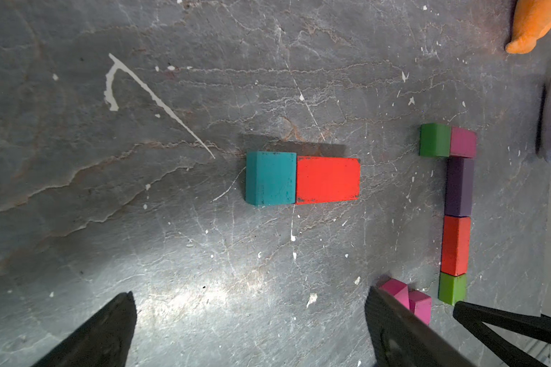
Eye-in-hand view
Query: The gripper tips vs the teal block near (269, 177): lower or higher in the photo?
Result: lower
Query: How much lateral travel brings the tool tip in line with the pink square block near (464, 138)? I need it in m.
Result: 0.231 to the right
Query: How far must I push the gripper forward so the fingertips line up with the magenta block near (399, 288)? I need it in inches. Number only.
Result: 3.5
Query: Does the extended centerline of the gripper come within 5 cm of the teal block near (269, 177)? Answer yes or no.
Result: yes
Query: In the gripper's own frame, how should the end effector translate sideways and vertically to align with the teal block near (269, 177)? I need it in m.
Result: 0.011 to the right, 0.020 up
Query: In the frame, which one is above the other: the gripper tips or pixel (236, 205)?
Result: pixel (236, 205)
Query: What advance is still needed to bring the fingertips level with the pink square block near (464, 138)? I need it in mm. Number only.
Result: 186
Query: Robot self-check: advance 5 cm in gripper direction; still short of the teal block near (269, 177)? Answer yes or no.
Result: yes
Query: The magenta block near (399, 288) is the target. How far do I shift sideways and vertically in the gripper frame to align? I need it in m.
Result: 0.135 to the right, 0.099 down
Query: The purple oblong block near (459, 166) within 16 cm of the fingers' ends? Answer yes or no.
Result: no
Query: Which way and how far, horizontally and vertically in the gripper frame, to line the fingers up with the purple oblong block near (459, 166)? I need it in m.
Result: 0.229 to the right, 0.027 down
